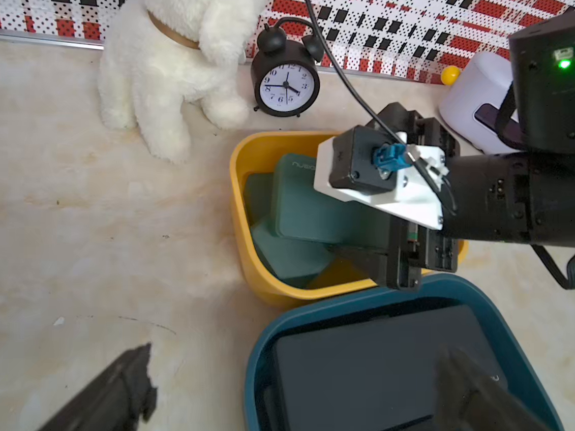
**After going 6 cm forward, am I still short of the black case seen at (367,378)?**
Yes

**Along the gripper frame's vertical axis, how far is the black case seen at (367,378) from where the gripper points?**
15.1 cm down

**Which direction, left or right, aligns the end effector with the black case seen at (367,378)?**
Right

